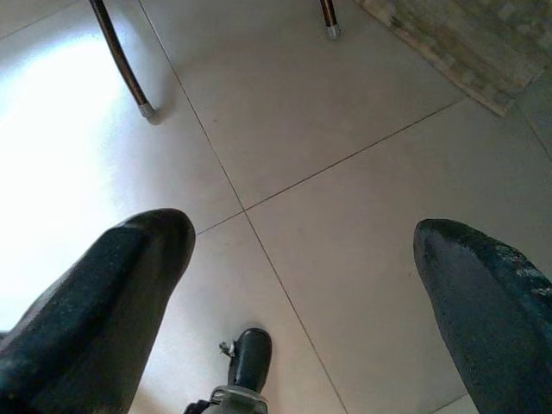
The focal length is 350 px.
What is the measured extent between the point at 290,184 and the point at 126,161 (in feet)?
1.102

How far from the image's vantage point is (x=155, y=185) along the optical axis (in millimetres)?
698

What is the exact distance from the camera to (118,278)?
63mm

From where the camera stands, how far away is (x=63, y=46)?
2.422 feet

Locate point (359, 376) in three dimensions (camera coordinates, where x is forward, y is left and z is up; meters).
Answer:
(0.657, -0.167, -0.330)

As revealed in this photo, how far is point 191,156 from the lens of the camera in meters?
0.703

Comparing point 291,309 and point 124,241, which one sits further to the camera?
point 291,309

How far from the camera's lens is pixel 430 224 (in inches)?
3.72

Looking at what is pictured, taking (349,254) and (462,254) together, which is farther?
(349,254)

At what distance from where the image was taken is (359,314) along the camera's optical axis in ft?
2.190

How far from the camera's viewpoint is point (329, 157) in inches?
27.64

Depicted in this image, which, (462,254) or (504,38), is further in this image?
(504,38)

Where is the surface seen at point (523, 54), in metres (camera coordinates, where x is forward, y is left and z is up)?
(0.704, -0.521, 0.308)

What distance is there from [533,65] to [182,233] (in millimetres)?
879

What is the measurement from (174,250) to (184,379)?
25.71 inches

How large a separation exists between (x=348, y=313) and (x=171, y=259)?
25.01 inches

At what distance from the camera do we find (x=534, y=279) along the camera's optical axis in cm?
6.3

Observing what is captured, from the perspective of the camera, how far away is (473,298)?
0.074 metres

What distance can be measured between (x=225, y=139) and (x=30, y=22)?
1.636 ft

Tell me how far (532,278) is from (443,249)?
2.2 centimetres

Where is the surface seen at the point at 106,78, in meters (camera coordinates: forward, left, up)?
(0.726, 0.347, 0.265)
